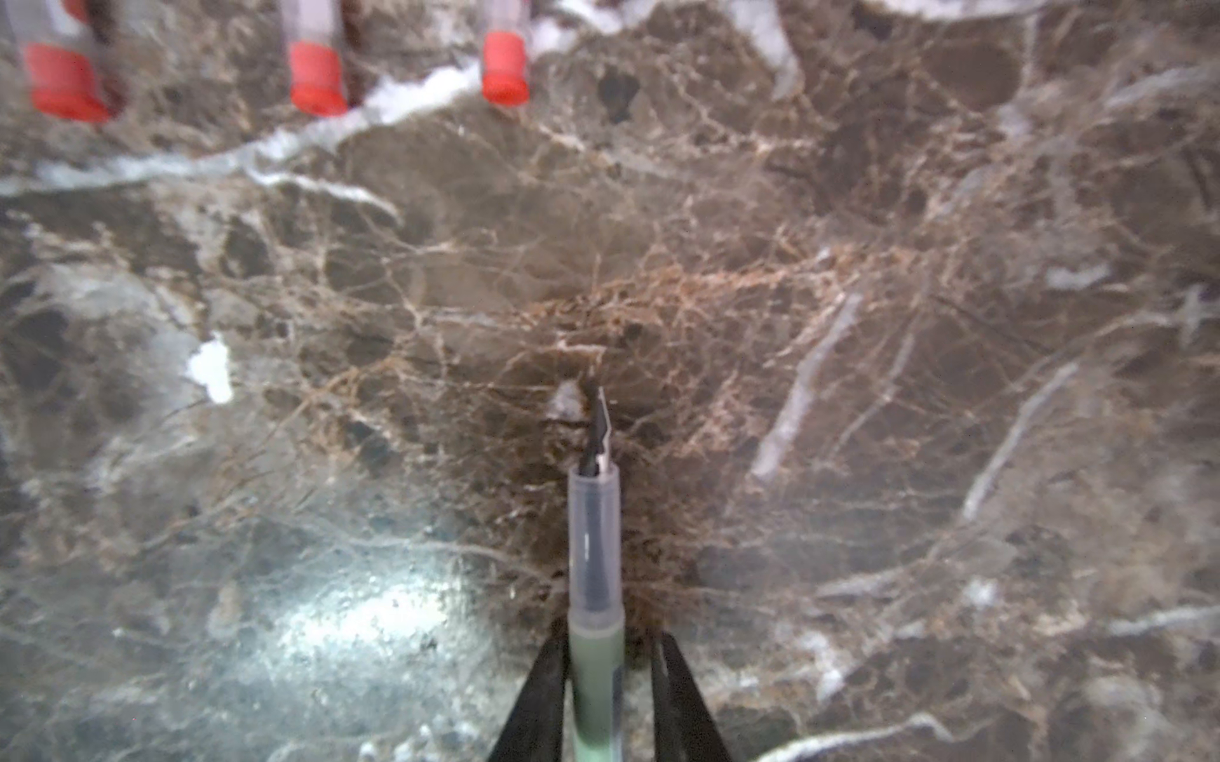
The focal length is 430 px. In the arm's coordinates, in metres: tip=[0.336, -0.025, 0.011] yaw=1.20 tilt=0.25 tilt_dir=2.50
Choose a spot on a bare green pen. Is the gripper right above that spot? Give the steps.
Bare green pen: at (595, 538)
Going straight down, the gripper lands at: (601, 625)
Gap right in the picture ≈ -0.002 m
Gap up in the picture ≈ 0.025 m
Picture right, in the arm's axes = (cos(yaw), sin(yaw)) = (cos(1.20), sin(1.20)) = (0.362, 0.932)
Picture up, in the arm's axes = (-sin(yaw), cos(yaw)) = (-0.932, 0.362)
Move = gap right × picture right + gap up × picture up = -0.002 × (0.362, 0.932) + 0.025 × (-0.932, 0.362) = (-0.024, 0.007) m
Goal = tip + move = (0.336, -0.025) + (-0.024, 0.007) = (0.312, -0.018) m
Distance to move = √((-0.024)² + 0.007²) = 0.025 m
Lined up (within 0.02 m)? 0.025 ≥ 0.02, so no
